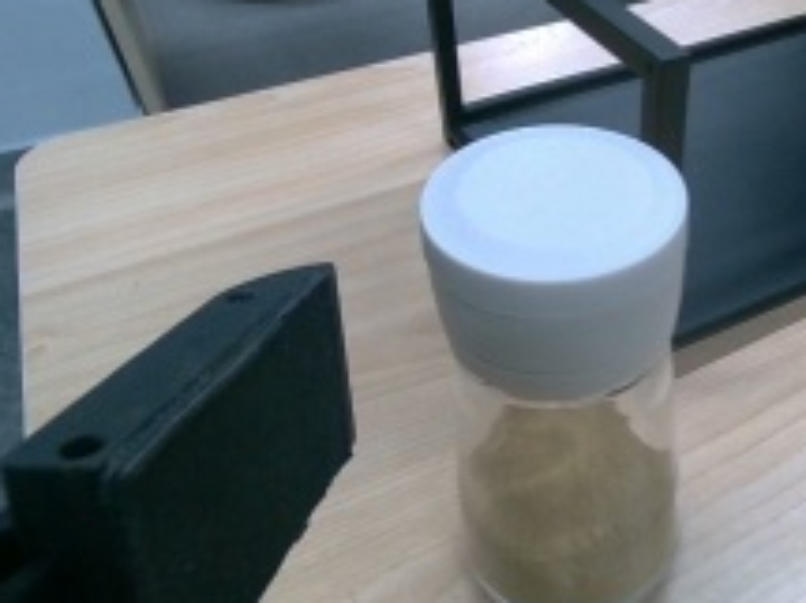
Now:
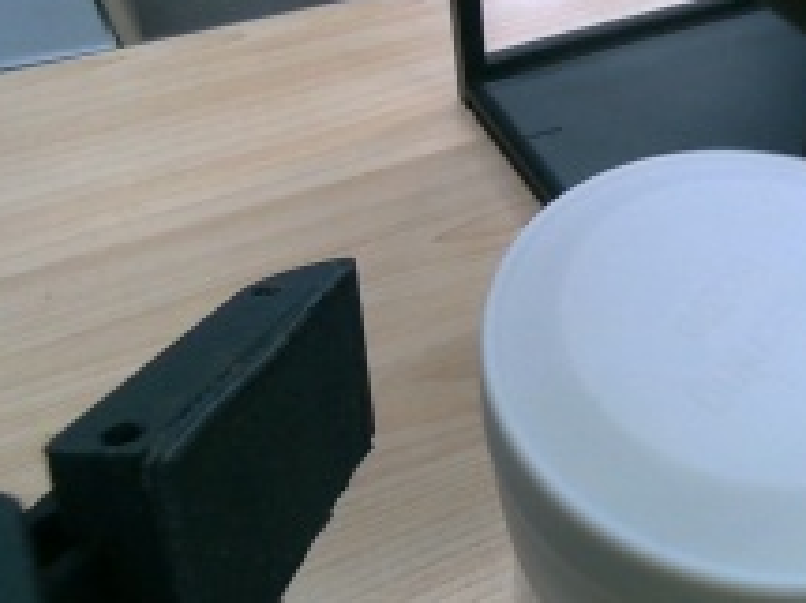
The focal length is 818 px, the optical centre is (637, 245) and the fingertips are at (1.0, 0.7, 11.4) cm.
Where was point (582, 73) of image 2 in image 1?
[540, 116]
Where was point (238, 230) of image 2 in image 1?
[274, 236]
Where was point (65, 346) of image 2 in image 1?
[152, 316]
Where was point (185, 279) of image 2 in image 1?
[237, 270]
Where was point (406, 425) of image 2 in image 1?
[400, 363]
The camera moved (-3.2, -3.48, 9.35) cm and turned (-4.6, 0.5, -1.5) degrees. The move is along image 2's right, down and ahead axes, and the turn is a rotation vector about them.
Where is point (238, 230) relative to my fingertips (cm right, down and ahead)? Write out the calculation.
Match in image 1: (274, 236)
Lens distortion: small
With the camera's turn undone = (274, 236) rotated by (4.6, -0.5, 1.5) degrees = (265, 160)
Shift in y = 160 - 230 = -70 px
Pixels from centre = 160 - 245 = -85 px
Depth = (focal length × move down - pixels from centre × move ahead) / shift = (818 × (-3.48) - (-85) × 9.35) / (-70) = (-2846.64 - (-794.75)) / (-70) = -2051.89 / (-70) = 29.3 cm
Right of the camera ≈ -14.5 cm
Down from the camera ≈ -0.5 cm
Offset = (right, down, depth) - fingertips = (-14.5, -0.5, 29.3) - (1.0, 0.7, 11.4) = (-15.5, -1.2, 17.9) cm
Between the fingers? no
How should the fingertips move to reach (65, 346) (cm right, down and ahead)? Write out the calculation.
Match in image 1: (152, 316)
Lens distortion: small
With the camera's turn undone = (152, 316) rotated by (4.6, -0.5, 1.5) degrees = (143, 238)
Shift in y = 238 - 346 = -108 px
Pixels from centre = 238 - 245 = -7 px
Depth = (focal length × move down - pixels from centre × move ahead) / shift = (818 × (-3.48) - (-7) × 9.35) / (-108) = (-2846.64 - (-65.45)) / (-108) = -2781.19 / (-108) = 25.8 cm
Right of the camera ≈ -18.3 cm
Down from the camera ≈ 3.2 cm
Offset = (right, down, depth) - fingertips = (-18.3, 3.2, 25.8) - (1.0, 0.7, 11.4) = (-19.3, 2.5, 14.4) cm
Between the fingers? no
